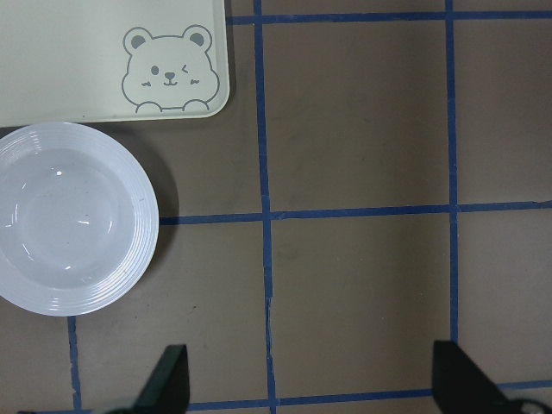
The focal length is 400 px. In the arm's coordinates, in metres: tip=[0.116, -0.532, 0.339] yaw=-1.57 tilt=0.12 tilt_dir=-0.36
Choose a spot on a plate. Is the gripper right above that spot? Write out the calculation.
Plate: pixel (79, 213)
Spot straight below the gripper: (276, 254)
Offset right in the picture ≈ -0.238 m
Offset up in the picture ≈ 0.056 m
Picture right, in the arm's axes = (cos(yaw), sin(yaw)) = (cos(-1.57), sin(-1.57)) = (0.001, -1.000)
Picture up, in the arm's axes = (-sin(yaw), cos(yaw)) = (1.000, 0.001)
Move = offset right × picture right + offset up × picture up = -0.238 × (0.001, -1.000) + 0.056 × (1.000, 0.001) = (0.056, 0.238) m
New position = tip + move = (0.116, -0.532) + (0.056, 0.238) = (0.172, -0.294) m
Length of the move = √(0.056² + 0.238²) = 0.244 m
Lined up (within 0.02 m)? 0.244 ≥ 0.02, so no
